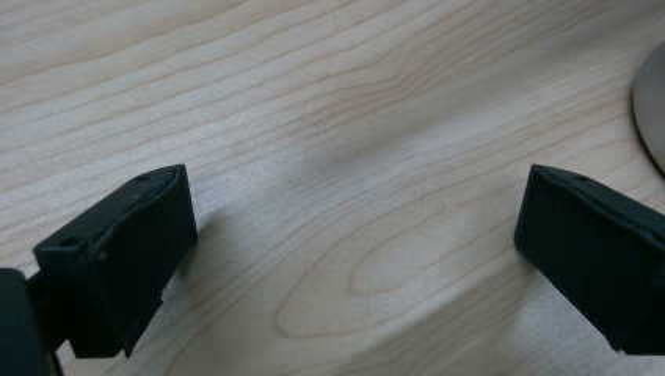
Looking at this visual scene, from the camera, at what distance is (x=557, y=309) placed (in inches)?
3.52

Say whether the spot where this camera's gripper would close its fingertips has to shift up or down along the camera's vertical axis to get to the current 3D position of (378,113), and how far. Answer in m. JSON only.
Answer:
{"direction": "up", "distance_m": 0.027}

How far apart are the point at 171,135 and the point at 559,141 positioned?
125 millimetres

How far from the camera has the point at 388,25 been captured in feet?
0.42

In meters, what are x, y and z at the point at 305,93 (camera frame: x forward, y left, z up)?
(0.116, 0.009, 0.032)

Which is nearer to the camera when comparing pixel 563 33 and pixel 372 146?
pixel 372 146

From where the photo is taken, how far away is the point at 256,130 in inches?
4.33

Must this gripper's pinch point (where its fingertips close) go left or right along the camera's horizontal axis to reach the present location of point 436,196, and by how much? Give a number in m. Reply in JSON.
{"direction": "right", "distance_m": 0.021}

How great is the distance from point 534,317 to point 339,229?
0.184ft

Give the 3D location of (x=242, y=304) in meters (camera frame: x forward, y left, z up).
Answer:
(0.089, 0.024, -0.030)

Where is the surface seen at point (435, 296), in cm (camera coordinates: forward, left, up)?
(9.0, -2.7, -2.9)

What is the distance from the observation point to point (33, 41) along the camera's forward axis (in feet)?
0.41

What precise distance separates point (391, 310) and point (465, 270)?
0.02m

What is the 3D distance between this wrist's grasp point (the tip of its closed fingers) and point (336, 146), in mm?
18

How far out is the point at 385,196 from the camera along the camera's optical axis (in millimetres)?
101

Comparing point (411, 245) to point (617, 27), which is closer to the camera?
point (411, 245)

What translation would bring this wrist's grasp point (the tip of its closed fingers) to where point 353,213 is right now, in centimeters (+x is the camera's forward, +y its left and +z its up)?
(-1.2, 0.4, -0.5)

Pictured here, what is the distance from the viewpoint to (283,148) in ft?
0.35

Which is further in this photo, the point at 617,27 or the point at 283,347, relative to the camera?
the point at 617,27

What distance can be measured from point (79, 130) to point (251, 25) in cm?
7.0

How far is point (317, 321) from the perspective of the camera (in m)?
0.09

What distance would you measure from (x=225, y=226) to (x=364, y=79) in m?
0.07

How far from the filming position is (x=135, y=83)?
4.60 inches

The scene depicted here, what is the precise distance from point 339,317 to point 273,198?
0.04 m

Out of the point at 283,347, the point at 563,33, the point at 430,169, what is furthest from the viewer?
the point at 563,33

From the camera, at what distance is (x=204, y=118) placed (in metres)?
0.11

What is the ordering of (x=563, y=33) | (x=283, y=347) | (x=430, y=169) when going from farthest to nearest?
1. (x=563, y=33)
2. (x=430, y=169)
3. (x=283, y=347)
